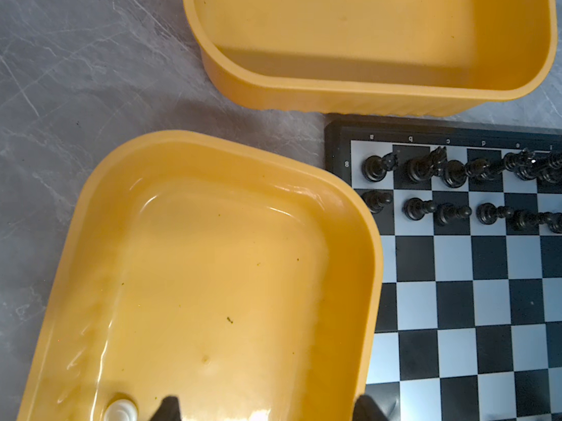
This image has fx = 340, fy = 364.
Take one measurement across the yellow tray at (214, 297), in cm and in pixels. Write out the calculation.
True size: about 16.2 cm
Edge pixels: (43, 323), (364, 379)
Size in pixels = sqrt((364 - 43)^2 + (379 - 323)^2) = 326 px
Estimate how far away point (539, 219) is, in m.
0.256
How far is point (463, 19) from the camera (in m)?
0.288
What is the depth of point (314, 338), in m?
0.242
